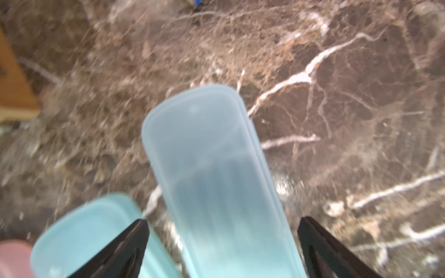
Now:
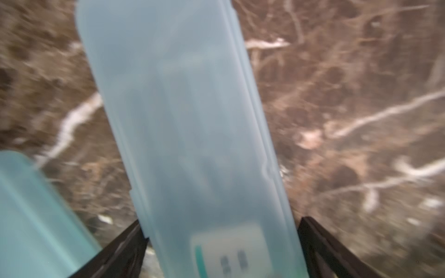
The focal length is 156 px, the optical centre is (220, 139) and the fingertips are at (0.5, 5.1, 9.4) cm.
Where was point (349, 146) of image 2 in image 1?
[365, 214]
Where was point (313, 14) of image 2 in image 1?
[339, 117]
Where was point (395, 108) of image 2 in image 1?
[401, 186]
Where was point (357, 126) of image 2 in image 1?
[372, 199]
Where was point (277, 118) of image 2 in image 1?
[311, 192]
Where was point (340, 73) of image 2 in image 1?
[358, 160]
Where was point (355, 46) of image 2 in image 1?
[370, 140]
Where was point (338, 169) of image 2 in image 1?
[356, 232]
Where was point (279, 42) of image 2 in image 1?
[313, 137]
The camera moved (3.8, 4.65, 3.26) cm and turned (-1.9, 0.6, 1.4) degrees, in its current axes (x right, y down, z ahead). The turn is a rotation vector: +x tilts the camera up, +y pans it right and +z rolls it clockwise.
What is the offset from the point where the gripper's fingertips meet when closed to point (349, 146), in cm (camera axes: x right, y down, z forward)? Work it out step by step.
Same point in image 1: (365, 214)
Lens distortion: small, but non-square pixels can throw off triangulation
Estimated depth ≈ 9.8 cm
Right of the camera = (x - centre x) × depth / focal length = (349 - 220) × 9.8 / 156 = 8.1 cm
Down from the camera = (y - centre y) × depth / focal length = (146 - 139) × 9.8 / 156 = 0.4 cm
From the fingertips = (right, down, depth) - fingertips = (8.1, 0.4, 9.8) - (0.5, 5.1, 9.4) = (7.6, -4.7, 0.4) cm
Between the fingers? no
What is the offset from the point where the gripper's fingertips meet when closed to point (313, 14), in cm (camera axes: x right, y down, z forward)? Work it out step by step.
Same point in image 1: (339, 117)
Lens distortion: small
With the camera's turn undone = (339, 117) rotated by (1.9, -0.6, -1.4) degrees = (336, 109)
Disparity in y = 109 - 14 = 95 px
Pixels from centre = 109 - 139 = -30 px
Depth = (focal length × move down - pixels from centre × move ahead) / disparity = (156 × 4.65 - (-30) × 3.26) / 95 = (725.4 - (-97.8)) / 95 = 823.2 / 95 = 8.7 cm
Right of the camera ≈ 5.2 cm
Down from the camera ≈ -6.5 cm
From the fingertips = (right, down, depth) - fingertips = (5.2, -6.5, 8.7) - (0.5, 5.1, 9.4) = (4.7, -11.6, -0.7) cm
Between the fingers? no
